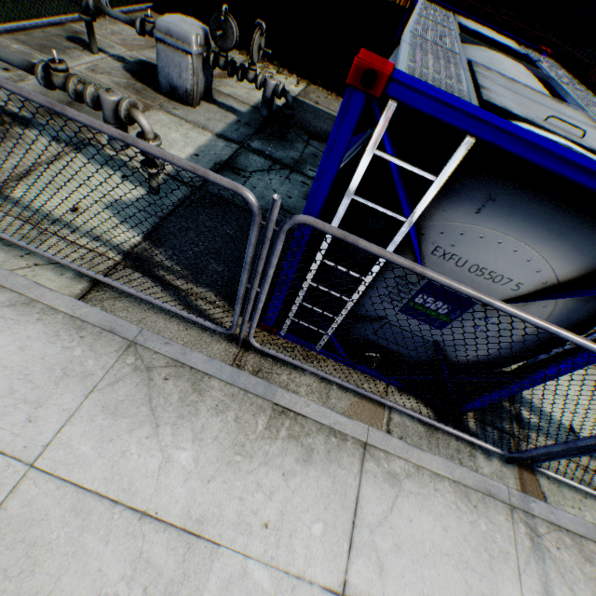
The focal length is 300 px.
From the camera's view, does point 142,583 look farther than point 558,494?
No

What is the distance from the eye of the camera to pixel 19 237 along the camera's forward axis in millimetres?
3775

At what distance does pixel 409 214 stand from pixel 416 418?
2.79 metres

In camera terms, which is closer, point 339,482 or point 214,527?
point 214,527

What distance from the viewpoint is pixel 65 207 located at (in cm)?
425

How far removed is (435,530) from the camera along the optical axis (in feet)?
10.3

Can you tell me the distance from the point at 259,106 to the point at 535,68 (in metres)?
5.92

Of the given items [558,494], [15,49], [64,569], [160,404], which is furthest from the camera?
[15,49]

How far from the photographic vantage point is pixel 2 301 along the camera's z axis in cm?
328

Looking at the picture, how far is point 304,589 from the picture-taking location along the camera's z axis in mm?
2594

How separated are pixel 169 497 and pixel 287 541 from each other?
45.2 inches

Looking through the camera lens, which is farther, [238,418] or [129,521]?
[238,418]

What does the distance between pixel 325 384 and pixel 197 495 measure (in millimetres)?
1787

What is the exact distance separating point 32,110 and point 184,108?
2773 millimetres

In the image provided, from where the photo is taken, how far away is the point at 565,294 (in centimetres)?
231

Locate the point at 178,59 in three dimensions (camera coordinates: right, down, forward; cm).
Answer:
(-245, -489, 610)

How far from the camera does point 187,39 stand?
231 inches

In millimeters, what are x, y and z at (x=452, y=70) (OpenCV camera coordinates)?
(1249, -1844, 2414)

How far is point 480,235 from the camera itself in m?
2.24

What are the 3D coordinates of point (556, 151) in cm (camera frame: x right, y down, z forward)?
(147, -83, 170)

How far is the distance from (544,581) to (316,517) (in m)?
2.58

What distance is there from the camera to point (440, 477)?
3482mm

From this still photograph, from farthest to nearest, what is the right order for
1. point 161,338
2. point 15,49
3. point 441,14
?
point 15,49 > point 441,14 > point 161,338
